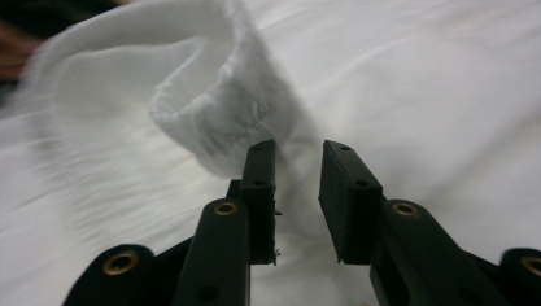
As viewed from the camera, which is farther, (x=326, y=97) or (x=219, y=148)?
(x=326, y=97)

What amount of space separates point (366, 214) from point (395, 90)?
0.154 m

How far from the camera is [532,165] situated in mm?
150

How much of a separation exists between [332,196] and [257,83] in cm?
4.7

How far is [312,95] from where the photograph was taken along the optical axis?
209 mm

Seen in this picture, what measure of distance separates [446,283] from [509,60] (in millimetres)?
227

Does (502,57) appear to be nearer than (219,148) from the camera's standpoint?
No

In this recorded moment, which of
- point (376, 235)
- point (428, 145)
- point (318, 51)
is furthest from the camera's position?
point (318, 51)

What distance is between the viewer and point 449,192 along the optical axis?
14.9cm

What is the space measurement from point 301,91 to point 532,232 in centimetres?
15.4

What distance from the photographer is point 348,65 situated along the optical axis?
22.3 centimetres

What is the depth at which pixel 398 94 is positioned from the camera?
0.196m

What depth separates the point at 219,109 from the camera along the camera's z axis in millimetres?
109

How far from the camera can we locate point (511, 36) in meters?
0.216

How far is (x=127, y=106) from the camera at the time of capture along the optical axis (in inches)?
8.81

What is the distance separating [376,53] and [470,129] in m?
0.093

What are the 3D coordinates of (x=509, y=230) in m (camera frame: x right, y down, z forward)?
(0.113, 0.037, 0.133)

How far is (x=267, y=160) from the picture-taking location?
9.0 centimetres

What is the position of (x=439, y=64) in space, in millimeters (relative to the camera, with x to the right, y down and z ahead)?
(126, -66, 208)

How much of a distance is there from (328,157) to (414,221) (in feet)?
0.118

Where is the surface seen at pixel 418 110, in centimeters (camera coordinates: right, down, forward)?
(9.7, -2.8, 18.5)

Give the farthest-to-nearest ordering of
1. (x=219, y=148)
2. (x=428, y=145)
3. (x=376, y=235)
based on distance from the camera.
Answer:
(x=428, y=145)
(x=219, y=148)
(x=376, y=235)

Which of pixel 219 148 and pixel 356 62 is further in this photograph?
pixel 356 62
